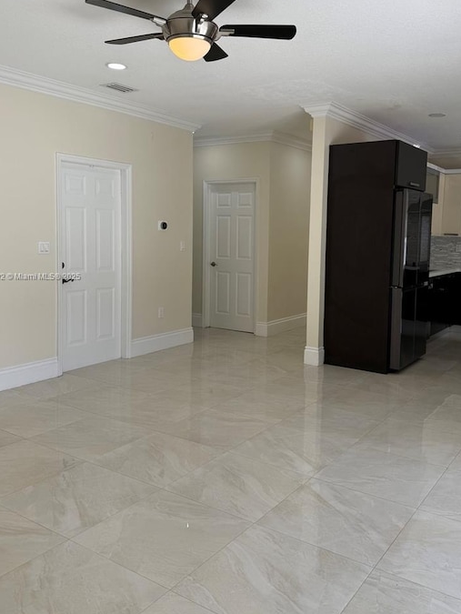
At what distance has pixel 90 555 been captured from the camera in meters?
2.46

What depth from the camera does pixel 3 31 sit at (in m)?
3.54

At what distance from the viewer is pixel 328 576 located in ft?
7.60

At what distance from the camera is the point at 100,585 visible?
2.26 m

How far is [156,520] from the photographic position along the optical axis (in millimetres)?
2743

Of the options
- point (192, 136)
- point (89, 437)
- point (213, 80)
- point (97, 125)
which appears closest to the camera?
point (89, 437)

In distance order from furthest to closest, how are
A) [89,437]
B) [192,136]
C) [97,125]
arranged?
[192,136], [97,125], [89,437]

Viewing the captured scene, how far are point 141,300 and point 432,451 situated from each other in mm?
3605

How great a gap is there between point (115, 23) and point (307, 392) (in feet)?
10.8

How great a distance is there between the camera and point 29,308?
4924 millimetres

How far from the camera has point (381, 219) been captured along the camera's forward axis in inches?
206

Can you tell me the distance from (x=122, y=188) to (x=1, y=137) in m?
1.48

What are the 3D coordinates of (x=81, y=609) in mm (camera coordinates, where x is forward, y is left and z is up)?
(2124, 561, -1141)

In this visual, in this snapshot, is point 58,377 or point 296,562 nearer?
point 296,562

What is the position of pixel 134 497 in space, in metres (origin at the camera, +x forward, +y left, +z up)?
(2.98, 0.52, -1.02)

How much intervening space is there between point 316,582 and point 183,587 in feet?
1.80

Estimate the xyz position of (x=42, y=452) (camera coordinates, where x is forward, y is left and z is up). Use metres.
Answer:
(3.54, 1.20, -0.92)

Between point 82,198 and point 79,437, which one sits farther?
point 82,198

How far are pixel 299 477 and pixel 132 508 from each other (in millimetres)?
976

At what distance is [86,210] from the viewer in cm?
547

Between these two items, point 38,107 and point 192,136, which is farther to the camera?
point 192,136

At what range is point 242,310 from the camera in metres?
7.60

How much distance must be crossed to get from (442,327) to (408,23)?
5.02 meters
